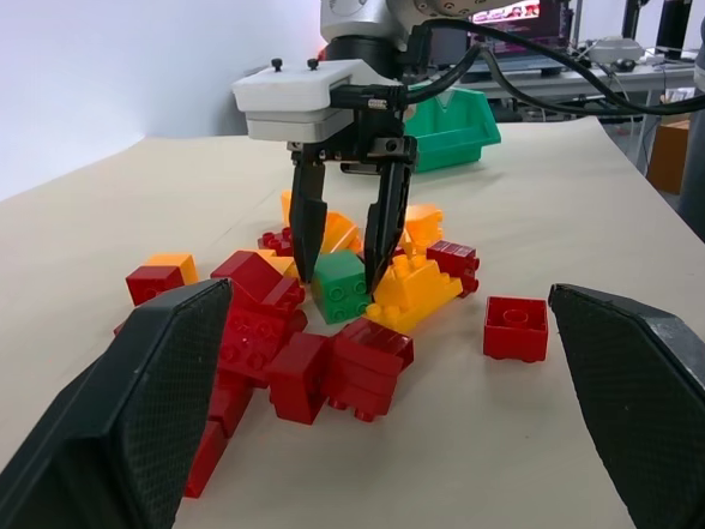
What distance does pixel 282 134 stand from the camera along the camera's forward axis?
0.724ft

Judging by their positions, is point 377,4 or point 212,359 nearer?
point 212,359

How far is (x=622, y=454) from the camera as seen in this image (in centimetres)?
7.6

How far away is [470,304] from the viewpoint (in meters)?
0.305

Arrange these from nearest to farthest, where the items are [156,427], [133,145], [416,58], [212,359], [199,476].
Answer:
[156,427], [212,359], [199,476], [416,58], [133,145]

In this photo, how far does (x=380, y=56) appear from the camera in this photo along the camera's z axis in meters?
0.261

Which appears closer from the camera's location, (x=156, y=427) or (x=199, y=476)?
(x=156, y=427)

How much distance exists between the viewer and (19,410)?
0.858ft

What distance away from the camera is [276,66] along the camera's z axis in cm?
23.6

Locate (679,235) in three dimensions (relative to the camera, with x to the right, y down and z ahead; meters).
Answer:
(0.259, -0.023, 0.367)

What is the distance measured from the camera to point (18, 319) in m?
0.348

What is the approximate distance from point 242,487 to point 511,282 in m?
0.217

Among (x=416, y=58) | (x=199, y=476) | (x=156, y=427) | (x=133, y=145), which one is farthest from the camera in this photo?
(x=133, y=145)

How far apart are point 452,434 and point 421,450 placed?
0.017 metres

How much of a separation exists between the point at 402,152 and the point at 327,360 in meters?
0.115

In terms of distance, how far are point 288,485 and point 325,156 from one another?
0.171 m

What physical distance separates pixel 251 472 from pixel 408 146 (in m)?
0.178

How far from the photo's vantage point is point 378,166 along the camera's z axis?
10.36 inches

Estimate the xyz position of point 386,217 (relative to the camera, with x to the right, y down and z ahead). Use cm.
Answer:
(1.9, -2.6, 26.0)

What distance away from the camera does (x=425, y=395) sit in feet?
0.786

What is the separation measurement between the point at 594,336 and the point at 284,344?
0.625ft

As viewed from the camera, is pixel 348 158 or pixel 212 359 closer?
pixel 212 359

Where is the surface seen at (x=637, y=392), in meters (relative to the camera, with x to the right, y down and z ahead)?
(0.044, 0.020, 0.072)
